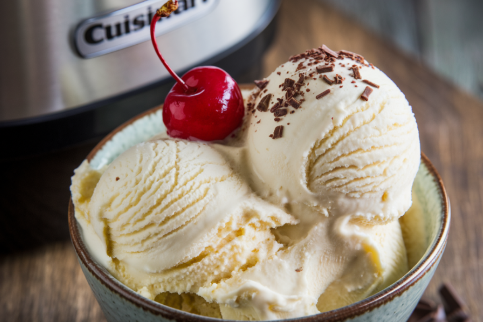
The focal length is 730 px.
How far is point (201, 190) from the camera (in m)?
0.20
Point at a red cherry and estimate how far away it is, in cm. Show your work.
Pixel: (204, 106)
Opposite edges: (166, 125), (239, 88)
Apparent span = √((239 - 166)² + (125 - 88)²) = 82 px
Real span ≈ 2.4 cm
Depth = focal length · real span / apparent span = 730 · 2.4 / 82 = 21.4 cm
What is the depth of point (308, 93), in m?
0.21
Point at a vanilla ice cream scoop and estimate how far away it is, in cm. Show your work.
Pixel: (173, 217)
Opposite edges: (75, 201), (293, 222)
Apparent span = √((293 - 75)² + (222 - 201)²) = 219 px
Real span ≈ 6.2 cm
Depth = focal length · real span / apparent span = 730 · 6.2 / 219 = 20.7 cm
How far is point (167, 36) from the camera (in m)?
0.27
